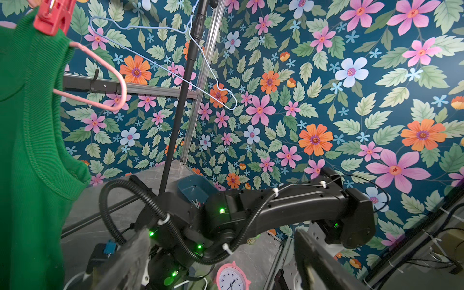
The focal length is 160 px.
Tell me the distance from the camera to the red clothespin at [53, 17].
~14.1 cm
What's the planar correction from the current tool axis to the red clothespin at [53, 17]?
left by 14.9 cm, up by 11.8 cm
